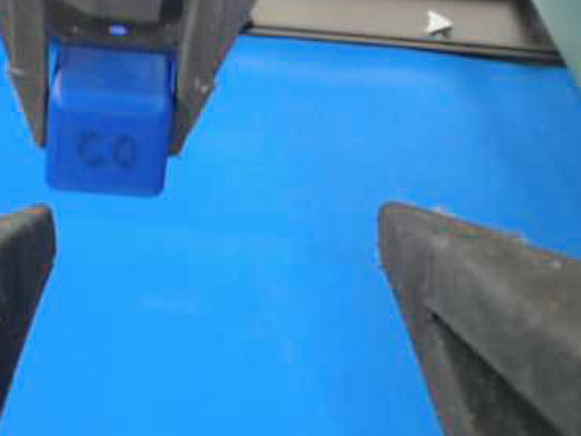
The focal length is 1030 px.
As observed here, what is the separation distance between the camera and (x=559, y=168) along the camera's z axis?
72.9cm

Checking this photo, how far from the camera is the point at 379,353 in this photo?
21.82 inches

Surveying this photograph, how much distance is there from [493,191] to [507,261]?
1.898ft

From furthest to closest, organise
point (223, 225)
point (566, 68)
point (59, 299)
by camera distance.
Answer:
point (566, 68), point (223, 225), point (59, 299)

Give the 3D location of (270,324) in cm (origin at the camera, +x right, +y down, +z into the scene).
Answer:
(-1.1, 5.7, 55.6)

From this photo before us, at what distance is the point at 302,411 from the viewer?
512 mm

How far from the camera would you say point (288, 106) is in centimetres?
73.0

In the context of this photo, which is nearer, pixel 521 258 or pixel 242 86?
pixel 521 258

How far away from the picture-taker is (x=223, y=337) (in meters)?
0.542

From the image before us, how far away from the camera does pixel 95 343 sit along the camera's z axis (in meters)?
0.520

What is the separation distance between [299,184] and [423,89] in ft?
0.560

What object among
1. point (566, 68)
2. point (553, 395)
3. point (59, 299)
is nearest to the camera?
point (553, 395)

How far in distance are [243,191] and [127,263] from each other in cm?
10.4

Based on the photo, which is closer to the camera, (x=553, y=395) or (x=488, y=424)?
(x=553, y=395)

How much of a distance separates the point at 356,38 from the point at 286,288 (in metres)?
0.303

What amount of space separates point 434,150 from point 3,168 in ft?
0.961

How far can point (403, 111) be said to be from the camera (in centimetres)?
75.0

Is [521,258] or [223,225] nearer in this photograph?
[521,258]

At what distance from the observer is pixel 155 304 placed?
55.1cm

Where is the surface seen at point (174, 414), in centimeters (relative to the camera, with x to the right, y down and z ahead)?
(-5.6, 9.4, 49.3)

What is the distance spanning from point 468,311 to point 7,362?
6.3 centimetres

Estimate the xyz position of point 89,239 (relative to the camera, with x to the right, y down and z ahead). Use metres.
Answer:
(-0.115, 0.012, 0.582)

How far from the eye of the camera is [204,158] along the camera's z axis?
66.5cm
